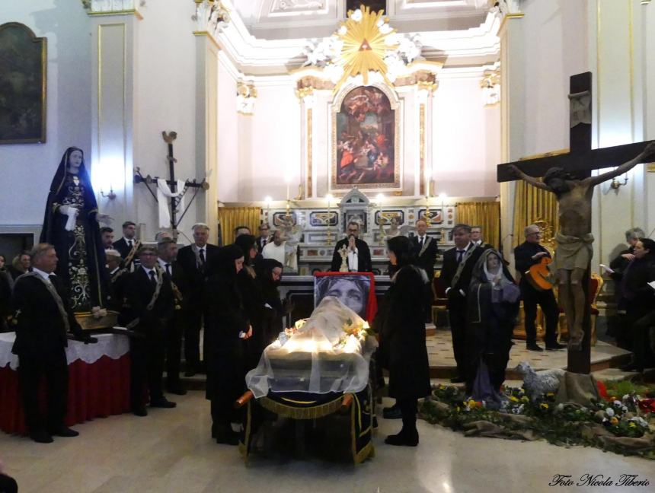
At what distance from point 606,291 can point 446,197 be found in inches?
204

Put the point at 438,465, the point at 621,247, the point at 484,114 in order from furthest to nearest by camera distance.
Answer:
1. the point at 484,114
2. the point at 621,247
3. the point at 438,465

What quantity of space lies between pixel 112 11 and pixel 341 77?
6.36 meters

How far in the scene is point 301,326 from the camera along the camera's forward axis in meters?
5.67

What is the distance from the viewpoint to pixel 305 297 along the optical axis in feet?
26.1

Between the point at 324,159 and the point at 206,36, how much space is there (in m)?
4.60

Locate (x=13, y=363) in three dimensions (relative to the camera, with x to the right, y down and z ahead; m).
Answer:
(-2.97, 1.10, 5.00)

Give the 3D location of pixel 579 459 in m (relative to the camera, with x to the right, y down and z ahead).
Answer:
(2.06, 1.74, 4.34)

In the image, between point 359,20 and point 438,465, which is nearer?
point 438,465

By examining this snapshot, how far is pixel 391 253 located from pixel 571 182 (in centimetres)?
199

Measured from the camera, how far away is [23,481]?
13.0ft

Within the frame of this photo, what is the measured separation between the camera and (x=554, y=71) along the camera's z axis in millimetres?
10680

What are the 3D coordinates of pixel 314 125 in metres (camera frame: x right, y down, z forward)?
(-0.35, -3.38, 14.85)

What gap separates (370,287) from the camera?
22.6 ft

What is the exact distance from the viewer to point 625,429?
15.2ft

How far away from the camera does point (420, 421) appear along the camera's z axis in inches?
212

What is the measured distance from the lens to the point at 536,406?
207 inches

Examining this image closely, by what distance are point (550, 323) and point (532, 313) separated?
283mm

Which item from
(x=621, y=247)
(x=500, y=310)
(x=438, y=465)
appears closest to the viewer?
(x=438, y=465)

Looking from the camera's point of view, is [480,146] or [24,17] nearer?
[24,17]

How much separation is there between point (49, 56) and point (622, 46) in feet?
35.5

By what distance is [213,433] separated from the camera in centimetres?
484

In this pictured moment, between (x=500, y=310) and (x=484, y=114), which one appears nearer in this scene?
(x=500, y=310)
